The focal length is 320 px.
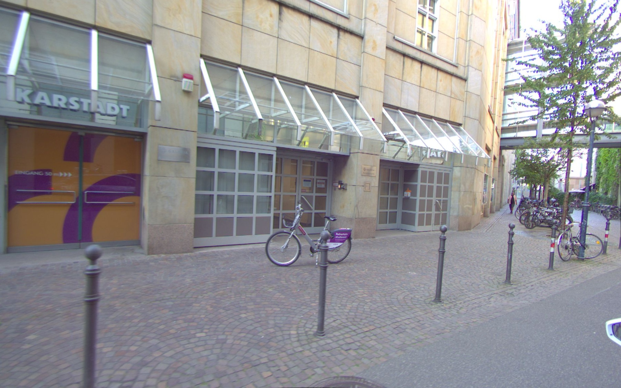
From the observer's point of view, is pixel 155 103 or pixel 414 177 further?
pixel 414 177

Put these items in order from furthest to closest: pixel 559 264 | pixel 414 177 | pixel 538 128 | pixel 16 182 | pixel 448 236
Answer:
pixel 538 128
pixel 414 177
pixel 448 236
pixel 559 264
pixel 16 182

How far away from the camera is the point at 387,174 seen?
11456 millimetres

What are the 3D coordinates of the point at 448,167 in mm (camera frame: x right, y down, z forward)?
(5223, -1072, 12239)

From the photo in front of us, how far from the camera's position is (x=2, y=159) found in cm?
552

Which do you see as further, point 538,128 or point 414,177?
point 538,128

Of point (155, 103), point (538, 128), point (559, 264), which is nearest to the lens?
point (155, 103)

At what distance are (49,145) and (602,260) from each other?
42.0 ft

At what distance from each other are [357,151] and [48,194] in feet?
23.1

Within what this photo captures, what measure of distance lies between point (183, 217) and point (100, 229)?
1.76 metres

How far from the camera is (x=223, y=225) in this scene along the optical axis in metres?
7.22

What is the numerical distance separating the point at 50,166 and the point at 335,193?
673cm

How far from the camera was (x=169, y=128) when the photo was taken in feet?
20.1

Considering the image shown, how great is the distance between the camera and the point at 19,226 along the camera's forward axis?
19.1ft

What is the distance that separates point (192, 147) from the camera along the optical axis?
6.41 metres

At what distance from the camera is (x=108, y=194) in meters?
6.51

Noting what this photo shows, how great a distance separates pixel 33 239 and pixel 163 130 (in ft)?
10.1

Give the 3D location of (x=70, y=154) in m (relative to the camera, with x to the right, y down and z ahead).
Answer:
(-4.68, -0.78, 6.13)

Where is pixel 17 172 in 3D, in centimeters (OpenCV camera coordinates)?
(-536, -42, 577)

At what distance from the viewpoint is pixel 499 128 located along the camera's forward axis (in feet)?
81.2

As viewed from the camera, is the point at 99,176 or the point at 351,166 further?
the point at 351,166

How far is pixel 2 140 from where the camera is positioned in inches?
217

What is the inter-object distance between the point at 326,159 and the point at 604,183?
4387 centimetres
